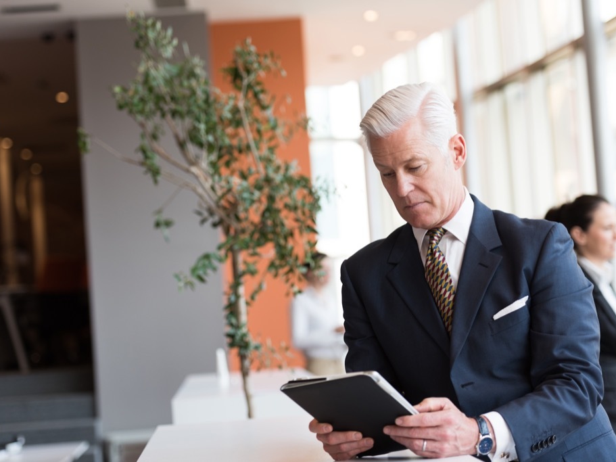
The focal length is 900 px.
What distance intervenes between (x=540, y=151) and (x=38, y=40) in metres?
4.97

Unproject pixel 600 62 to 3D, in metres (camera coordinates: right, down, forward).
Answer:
(2.31, -1.33, 7.10)

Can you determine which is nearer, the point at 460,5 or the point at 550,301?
the point at 550,301

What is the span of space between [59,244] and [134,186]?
11.5 meters

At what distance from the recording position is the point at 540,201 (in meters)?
8.75

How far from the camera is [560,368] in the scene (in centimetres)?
185

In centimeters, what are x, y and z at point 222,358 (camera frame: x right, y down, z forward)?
(-52, 77, 541)

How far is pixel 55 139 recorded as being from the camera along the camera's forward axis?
51.4ft

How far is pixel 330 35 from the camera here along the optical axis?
9219 millimetres

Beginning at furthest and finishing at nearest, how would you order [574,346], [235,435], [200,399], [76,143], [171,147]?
[76,143], [171,147], [200,399], [235,435], [574,346]

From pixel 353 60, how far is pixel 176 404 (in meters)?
6.69

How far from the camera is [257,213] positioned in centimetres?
445

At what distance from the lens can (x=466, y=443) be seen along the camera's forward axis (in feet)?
5.66

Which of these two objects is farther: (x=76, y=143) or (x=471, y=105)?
(x=76, y=143)

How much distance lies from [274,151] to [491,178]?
226 inches

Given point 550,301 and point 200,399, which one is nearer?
point 550,301

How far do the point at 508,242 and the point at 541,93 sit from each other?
22.7ft

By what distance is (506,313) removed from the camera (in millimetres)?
1895

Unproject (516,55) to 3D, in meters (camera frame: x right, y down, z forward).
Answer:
(2.08, -1.74, 8.91)

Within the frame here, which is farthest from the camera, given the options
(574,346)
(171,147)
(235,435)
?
(171,147)

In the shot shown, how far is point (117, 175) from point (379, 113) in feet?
18.6

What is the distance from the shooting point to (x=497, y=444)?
1764 mm

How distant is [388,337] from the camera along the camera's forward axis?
2051mm
